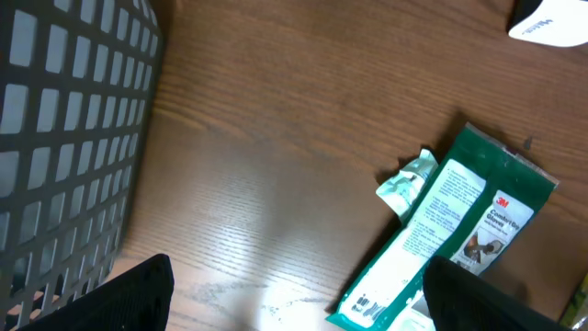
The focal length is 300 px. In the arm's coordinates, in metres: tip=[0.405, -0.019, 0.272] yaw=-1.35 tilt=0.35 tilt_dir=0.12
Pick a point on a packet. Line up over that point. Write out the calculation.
Packet: pixel (399, 191)
Spot straight below the gripper: (286, 168)
Gap right in the picture: about 0.135 m
Gap up in the picture: about -0.025 m
Picture right, in the arm's axes = (cos(yaw), sin(yaw)) = (cos(-1.35), sin(-1.35)) = (0.219, -0.976)
Picture up, in the arm's axes = (-sin(yaw), cos(yaw)) = (0.976, 0.219)
Move = gap right * picture right + gap up * picture up = 0.135 * (0.219, -0.976) + (-0.025) * (0.976, 0.219) = (0.005, -0.137) m
Goal = tip + move = (0.405, -0.019) + (0.005, -0.137) = (0.410, -0.156) m
Distance to move = sqrt(0.005^2 + (-0.137)^2) = 0.137 m
Lined up already (within 0.02 m)? 0.137 >= 0.02, so no
